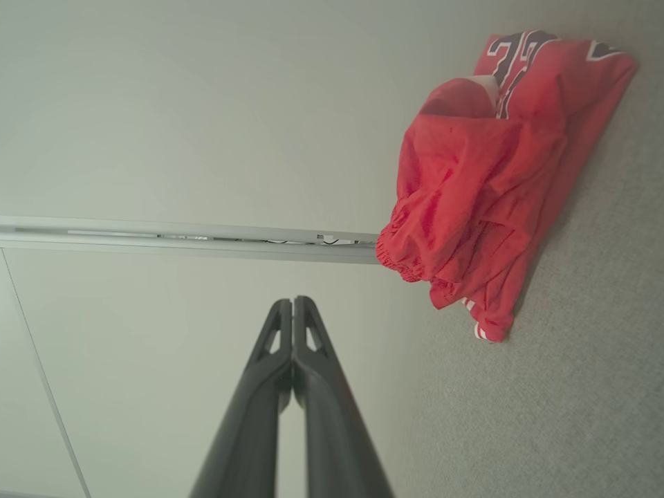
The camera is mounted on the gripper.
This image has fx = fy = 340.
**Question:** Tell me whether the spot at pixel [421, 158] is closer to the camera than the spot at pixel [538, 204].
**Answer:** No.

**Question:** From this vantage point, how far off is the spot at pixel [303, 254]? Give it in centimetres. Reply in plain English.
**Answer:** The distance between the camera and the spot at pixel [303, 254] comes out to 73.9 cm.

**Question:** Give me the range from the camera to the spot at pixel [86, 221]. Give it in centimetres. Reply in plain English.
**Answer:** The camera sees the spot at pixel [86, 221] at a depth of 64.6 cm.

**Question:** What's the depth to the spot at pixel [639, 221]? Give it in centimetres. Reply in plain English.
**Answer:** The depth of the spot at pixel [639, 221] is 17.1 cm.

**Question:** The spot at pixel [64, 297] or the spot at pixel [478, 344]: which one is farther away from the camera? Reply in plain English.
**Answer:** From the camera's viewpoint, the farther of the spot at pixel [64, 297] and the spot at pixel [478, 344] is the spot at pixel [64, 297].

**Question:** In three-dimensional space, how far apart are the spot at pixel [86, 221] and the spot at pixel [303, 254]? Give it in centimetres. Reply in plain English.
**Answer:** The real-world distance between the spot at pixel [86, 221] and the spot at pixel [303, 254] is approximately 46.3 cm.

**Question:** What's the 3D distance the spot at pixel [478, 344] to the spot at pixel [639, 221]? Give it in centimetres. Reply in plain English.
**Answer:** Between the spot at pixel [478, 344] and the spot at pixel [639, 221], the distance is 17.2 cm.

